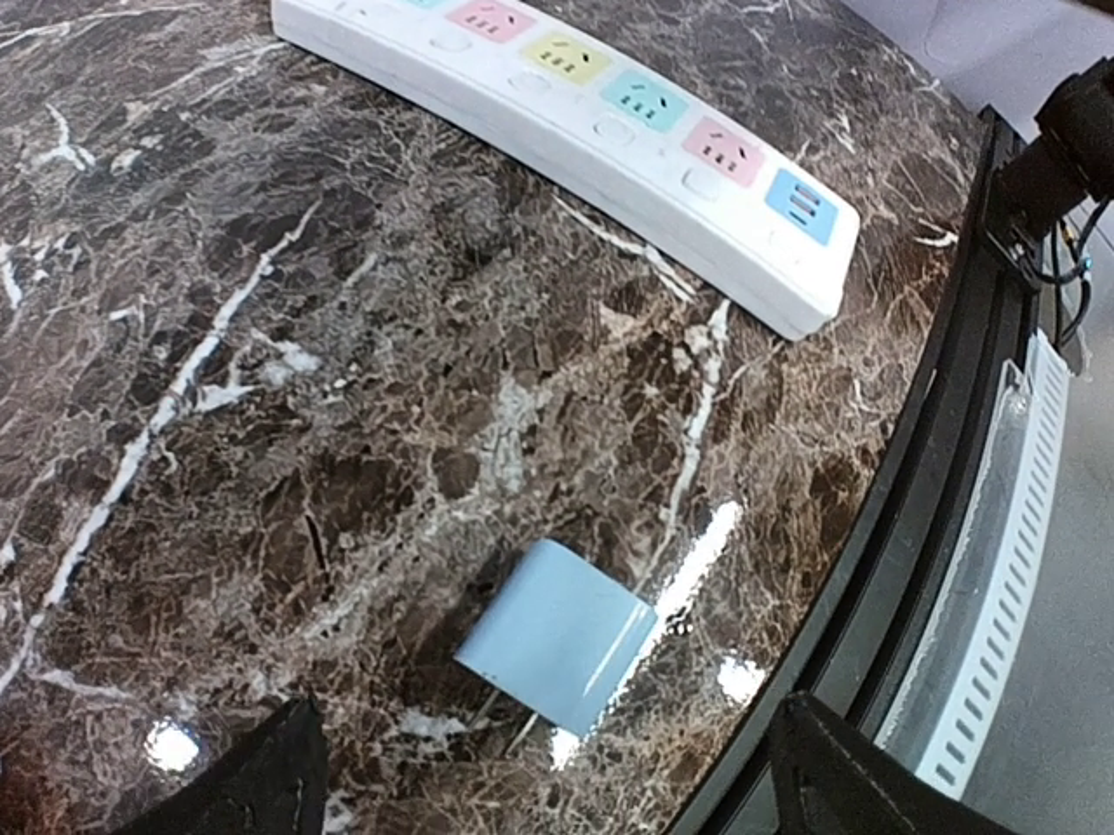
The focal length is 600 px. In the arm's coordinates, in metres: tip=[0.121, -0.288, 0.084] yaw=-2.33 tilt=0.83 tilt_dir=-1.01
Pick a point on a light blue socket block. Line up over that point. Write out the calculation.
Light blue socket block: at (563, 634)
Where the gripper would land: (487, 699)
Gap right in the picture: about 0.016 m
Gap up in the picture: about 0.019 m
Picture right, in the arm's axes = (cos(yaw), sin(yaw)) = (cos(-2.33), sin(-2.33)) = (-0.688, -0.725)
Picture up, in the arm's axes = (-sin(yaw), cos(yaw)) = (0.725, -0.688)
Move = gap right * picture right + gap up * picture up = 0.016 * (-0.688, -0.725) + 0.019 * (0.725, -0.688) = (0.003, -0.025) m
Target = tip + move = (0.121, -0.288) + (0.003, -0.025) = (0.124, -0.313) m
Distance to move = sqrt(0.003^2 + (-0.025)^2) = 0.025 m
Lined up before the move (within 0.02 m)? 0.025 >= 0.02, so no
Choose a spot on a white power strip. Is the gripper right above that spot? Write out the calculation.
White power strip: at (683, 174)
Where the gripper would land: (487, 699)
Gap right in the picture: about 0.070 m
Gap up in the picture: about 0.188 m
Picture right, in the arm's axes = (cos(yaw), sin(yaw)) = (cos(-2.33), sin(-2.33)) = (-0.688, -0.725)
Picture up, in the arm's axes = (-sin(yaw), cos(yaw)) = (0.725, -0.688)
Move = gap right * picture right + gap up * picture up = 0.070 * (-0.688, -0.725) + 0.188 * (0.725, -0.688) = (0.088, -0.180) m
Target = tip + move = (0.121, -0.288) + (0.088, -0.180) = (0.209, -0.468) m
Distance to move = sqrt(0.088^2 + (-0.180)^2) = 0.200 m
Lined up (within 0.02 m)? 0.200 >= 0.02, so no
